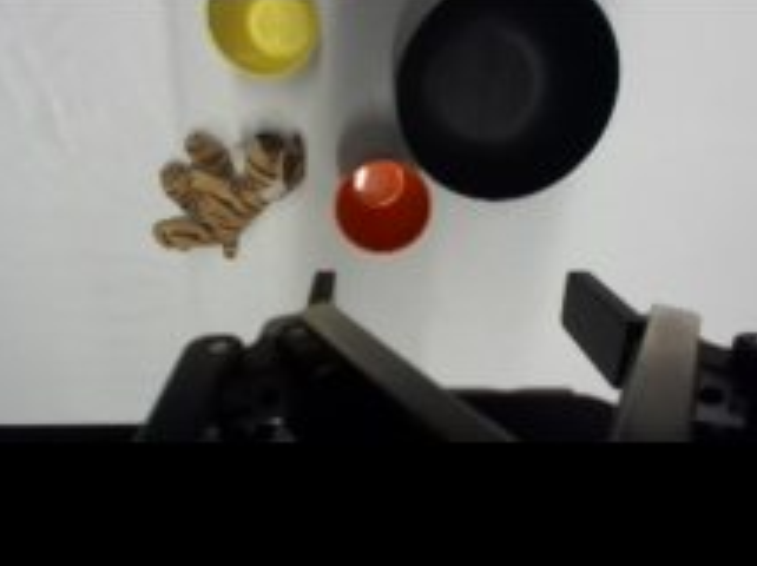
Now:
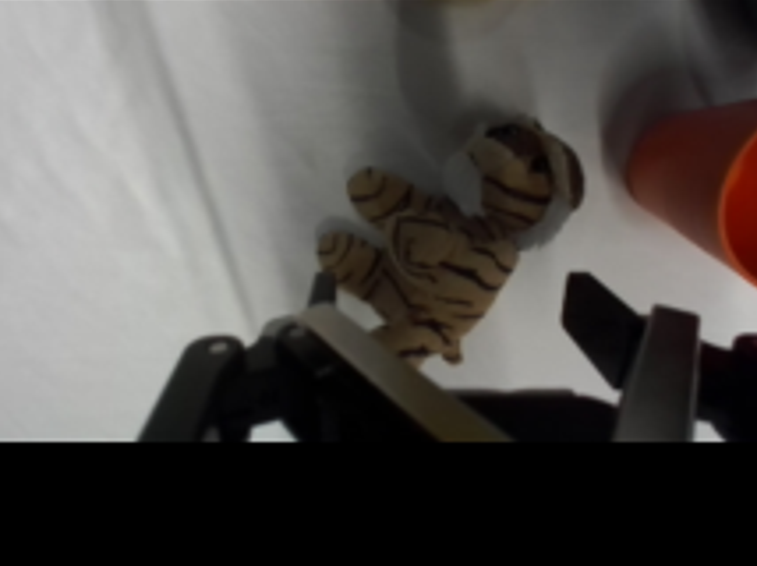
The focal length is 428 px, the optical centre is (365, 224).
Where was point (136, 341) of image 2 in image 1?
[32, 200]
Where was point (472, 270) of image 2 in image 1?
[228, 202]
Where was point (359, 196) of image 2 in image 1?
[189, 148]
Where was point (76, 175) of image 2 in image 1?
[13, 85]
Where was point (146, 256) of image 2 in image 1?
[51, 148]
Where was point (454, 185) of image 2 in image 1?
[236, 157]
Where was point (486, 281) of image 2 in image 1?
[236, 209]
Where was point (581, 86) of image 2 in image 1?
[331, 123]
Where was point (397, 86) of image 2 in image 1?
[228, 92]
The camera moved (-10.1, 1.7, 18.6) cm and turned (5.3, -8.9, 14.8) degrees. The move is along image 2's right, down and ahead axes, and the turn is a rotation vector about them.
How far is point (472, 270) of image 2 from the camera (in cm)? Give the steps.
Match in image 1: (228, 202)
Lens distortion: small
Without the rotation = (228, 202) rotated by (-5.3, 8.9, -14.8) degrees = (301, 268)
Shift in x = 301 − 472 = -171 px
Pixels from centre = 301 − 365 = -64 px
Depth = (focal length × move right − pixels from centre × move ahead) / shift = (428 × (-10.1) − (-64) × 18.6) / (-171) = (-4322.8 − (-1190.4)) / (-171) = -3132.4 / (-171) = 18.3 cm
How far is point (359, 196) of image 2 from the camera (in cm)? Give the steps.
Match in image 1: (189, 148)
Lens distortion: small
Without the rotation = (189, 148) rotated by (-5.3, 8.9, -14.8) degrees = (255, 227)
Shift in x = 255 − 359 = -104 px
Pixels from centre = 255 − 365 = -110 px
Depth = (focal length × move right − pixels from centre × move ahead) / shift = (428 × (-10.1) − (-110) × 18.6) / (-104) = (-4322.8 − (-2046)) / (-104) = -2276.8 / (-104) = 21.9 cm
